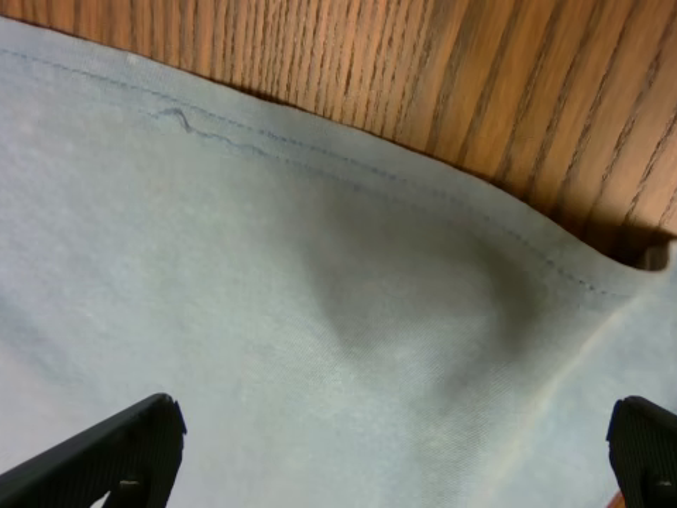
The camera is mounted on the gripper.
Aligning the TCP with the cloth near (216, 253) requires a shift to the left.
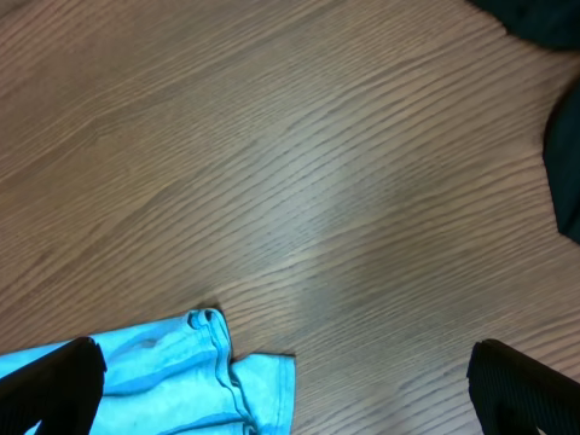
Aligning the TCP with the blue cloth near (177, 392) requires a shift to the left.
